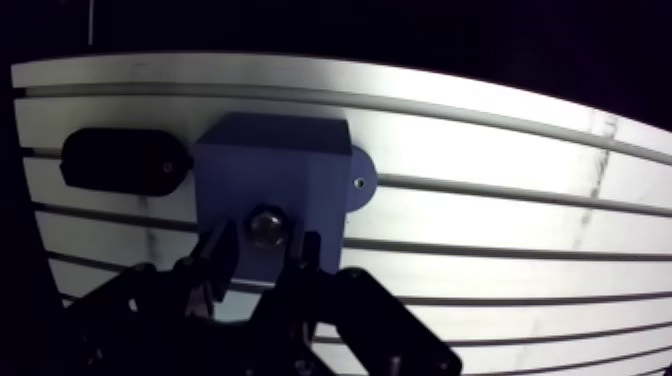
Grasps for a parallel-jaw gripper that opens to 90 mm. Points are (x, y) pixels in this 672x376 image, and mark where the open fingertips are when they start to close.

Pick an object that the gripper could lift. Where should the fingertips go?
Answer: [[114, 111], [123, 201]]

